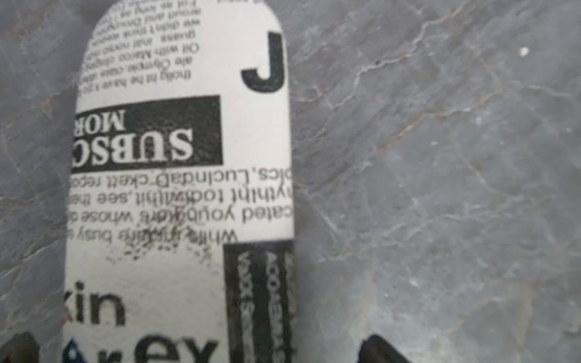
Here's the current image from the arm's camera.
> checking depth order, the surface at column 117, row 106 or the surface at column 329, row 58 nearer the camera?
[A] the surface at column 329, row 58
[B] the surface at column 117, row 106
B
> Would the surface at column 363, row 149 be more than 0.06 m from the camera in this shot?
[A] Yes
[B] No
A
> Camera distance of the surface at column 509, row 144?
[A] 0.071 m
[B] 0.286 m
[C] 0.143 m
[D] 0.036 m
C
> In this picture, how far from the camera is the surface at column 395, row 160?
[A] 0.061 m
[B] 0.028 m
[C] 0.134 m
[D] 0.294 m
C
